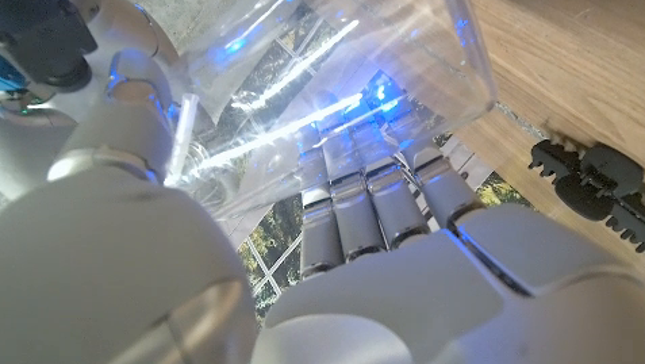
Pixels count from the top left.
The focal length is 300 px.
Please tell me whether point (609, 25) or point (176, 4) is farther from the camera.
point (176, 4)
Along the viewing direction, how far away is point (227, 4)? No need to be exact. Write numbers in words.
seventy-nine centimetres
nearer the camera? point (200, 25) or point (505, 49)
point (505, 49)
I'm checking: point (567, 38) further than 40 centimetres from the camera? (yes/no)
no
